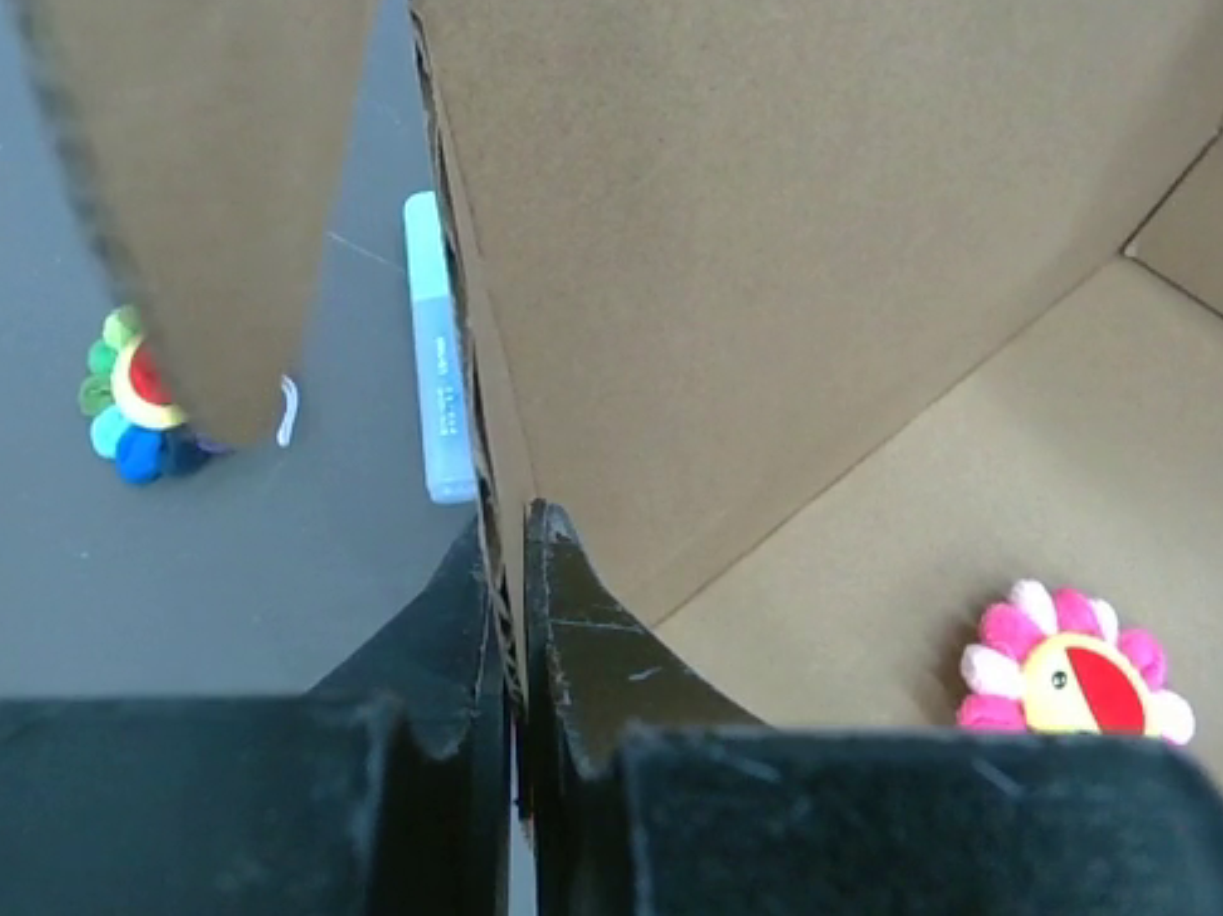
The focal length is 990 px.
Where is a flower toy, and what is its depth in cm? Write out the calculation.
Position in the image: (1048, 668)
Edge pixels: (965, 652), (1166, 667)
Size in pixels = √((1166 − 965)² + (667 − 652)²) = 202 px
Actual size ≈ 5.7 cm
Depth = focal length × actual size / size in pixels = 990 × 5.7 / 202 = 27.9 cm
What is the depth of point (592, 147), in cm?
14.3
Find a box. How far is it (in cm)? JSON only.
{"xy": [869, 164], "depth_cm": 19.9}
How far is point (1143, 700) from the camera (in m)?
0.267
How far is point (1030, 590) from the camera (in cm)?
28.6
